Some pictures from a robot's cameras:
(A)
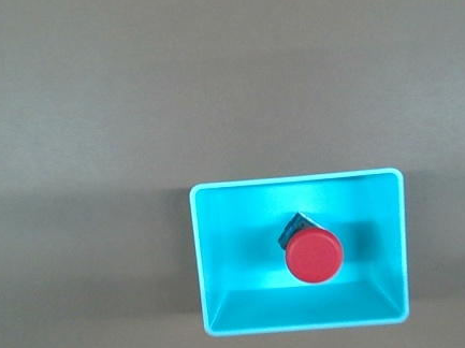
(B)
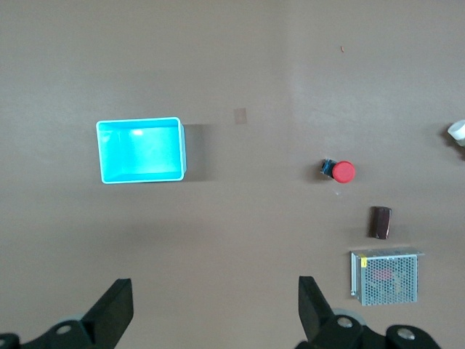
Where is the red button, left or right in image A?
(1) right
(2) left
(1) right
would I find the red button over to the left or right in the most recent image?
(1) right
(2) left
(1) right
